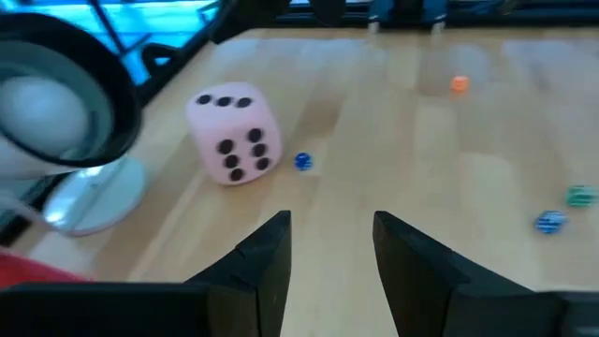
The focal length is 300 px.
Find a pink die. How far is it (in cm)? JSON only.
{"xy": [232, 136], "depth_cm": 27.7}
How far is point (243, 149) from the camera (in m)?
0.292
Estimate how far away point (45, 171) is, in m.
0.221
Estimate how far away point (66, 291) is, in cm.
3.6
